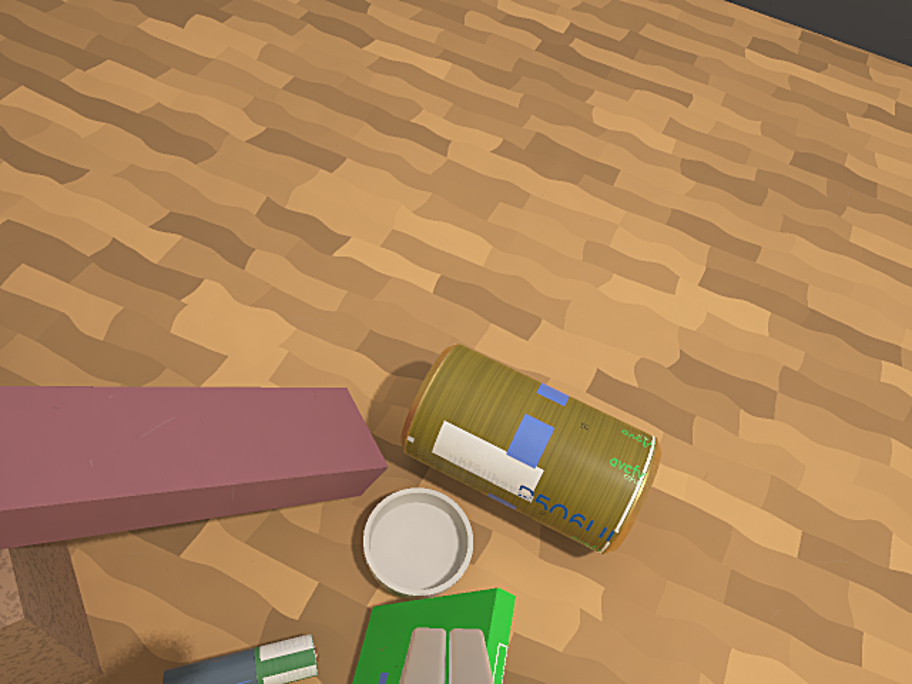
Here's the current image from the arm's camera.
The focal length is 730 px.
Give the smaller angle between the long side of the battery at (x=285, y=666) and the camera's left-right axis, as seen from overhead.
15 degrees
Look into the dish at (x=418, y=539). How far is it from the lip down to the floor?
1.1cm
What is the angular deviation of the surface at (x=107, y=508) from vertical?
0 degrees
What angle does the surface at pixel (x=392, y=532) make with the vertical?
90 degrees
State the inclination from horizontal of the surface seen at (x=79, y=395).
35 degrees
